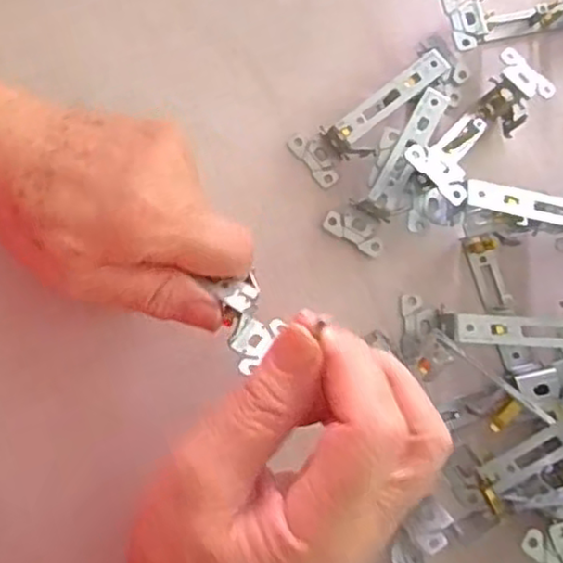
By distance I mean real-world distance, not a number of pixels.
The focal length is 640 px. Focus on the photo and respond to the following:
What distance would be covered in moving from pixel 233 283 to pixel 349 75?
0.151 metres

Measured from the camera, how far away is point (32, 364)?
1.059ft

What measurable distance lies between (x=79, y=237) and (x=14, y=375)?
0.375 ft

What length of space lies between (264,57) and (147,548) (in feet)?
0.806

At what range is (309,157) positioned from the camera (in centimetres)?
34.6

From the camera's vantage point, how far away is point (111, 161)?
0.830 feet

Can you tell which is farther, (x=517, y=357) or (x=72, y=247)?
(x=517, y=357)

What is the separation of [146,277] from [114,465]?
0.118 metres

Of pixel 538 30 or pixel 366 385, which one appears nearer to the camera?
pixel 366 385

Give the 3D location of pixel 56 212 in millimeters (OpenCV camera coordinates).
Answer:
(-90, -27, 246)

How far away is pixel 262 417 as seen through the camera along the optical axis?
9.22 inches

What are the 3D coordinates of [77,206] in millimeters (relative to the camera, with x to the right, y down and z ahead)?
(-81, -29, 245)

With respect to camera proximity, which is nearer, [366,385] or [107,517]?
[366,385]

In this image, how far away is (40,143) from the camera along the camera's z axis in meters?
0.259

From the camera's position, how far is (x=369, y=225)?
345 mm

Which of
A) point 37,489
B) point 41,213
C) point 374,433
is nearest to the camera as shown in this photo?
point 374,433

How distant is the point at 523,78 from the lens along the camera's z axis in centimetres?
34.6

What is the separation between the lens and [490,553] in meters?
0.340

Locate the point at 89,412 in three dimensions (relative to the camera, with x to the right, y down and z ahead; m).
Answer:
(-0.097, 0.065, 0.328)

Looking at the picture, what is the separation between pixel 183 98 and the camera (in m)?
0.338

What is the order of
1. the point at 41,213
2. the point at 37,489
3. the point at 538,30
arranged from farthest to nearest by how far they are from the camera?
the point at 538,30
the point at 37,489
the point at 41,213

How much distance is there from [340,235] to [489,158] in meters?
0.090

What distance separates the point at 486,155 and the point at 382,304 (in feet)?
0.321
